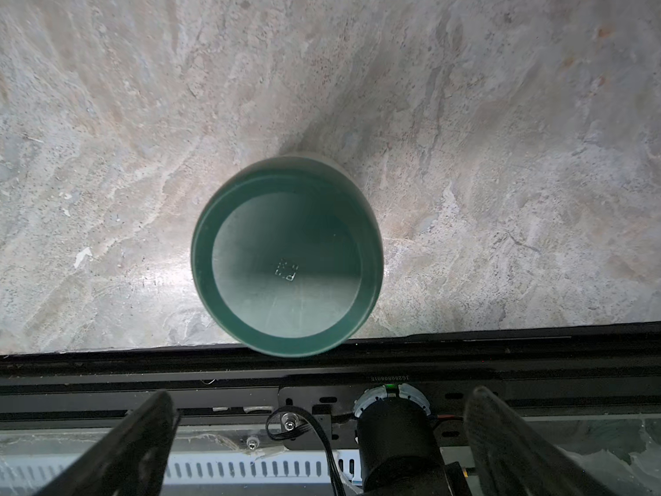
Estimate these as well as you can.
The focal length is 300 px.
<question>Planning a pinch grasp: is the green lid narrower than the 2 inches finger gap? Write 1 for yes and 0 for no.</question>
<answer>0</answer>
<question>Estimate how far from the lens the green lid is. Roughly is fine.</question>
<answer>5 inches.</answer>
